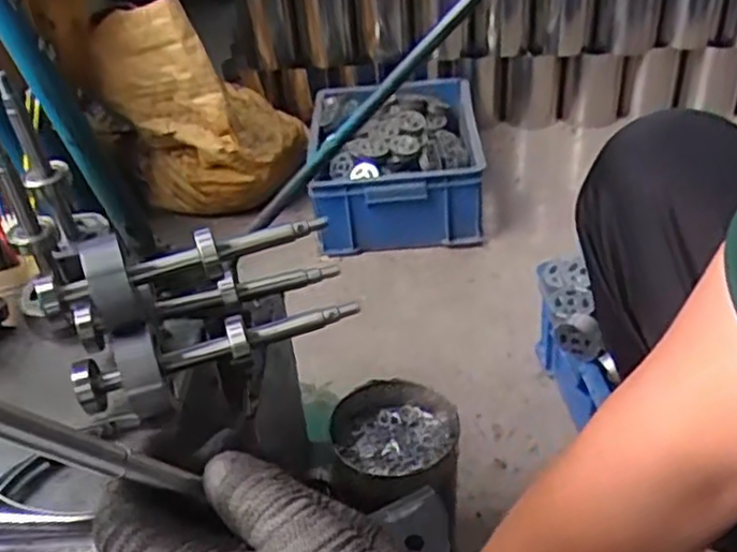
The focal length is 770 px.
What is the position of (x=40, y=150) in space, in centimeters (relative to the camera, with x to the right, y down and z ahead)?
(-20.4, -7.7, 47.7)

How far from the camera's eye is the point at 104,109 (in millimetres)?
1457

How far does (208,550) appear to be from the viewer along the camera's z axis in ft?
0.83

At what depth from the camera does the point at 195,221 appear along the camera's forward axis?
156.7 cm

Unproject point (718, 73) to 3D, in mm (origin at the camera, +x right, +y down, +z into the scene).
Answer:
(741, -428, 1685)

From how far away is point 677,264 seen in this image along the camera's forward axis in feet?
1.77

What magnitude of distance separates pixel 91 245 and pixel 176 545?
207 mm

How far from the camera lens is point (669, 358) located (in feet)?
1.28

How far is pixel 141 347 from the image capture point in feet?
1.37

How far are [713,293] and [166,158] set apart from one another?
120.7 centimetres

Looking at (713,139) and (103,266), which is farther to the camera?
(713,139)

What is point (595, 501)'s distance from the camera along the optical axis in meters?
0.39

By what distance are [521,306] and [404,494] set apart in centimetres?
60.3

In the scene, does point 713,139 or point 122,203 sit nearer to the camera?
point 713,139

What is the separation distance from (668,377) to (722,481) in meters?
0.06

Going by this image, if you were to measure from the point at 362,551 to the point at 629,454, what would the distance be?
19.1 centimetres

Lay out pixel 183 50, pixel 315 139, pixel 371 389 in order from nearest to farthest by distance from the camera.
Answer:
pixel 371 389 < pixel 183 50 < pixel 315 139

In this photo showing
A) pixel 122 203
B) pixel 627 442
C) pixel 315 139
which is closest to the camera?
pixel 627 442

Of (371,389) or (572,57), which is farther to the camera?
(572,57)

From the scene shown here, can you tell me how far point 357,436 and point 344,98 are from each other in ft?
3.15

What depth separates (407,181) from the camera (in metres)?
1.31

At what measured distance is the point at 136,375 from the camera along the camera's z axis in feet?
1.36

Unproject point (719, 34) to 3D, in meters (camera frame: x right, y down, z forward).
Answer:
(0.722, -0.496, 1.641)
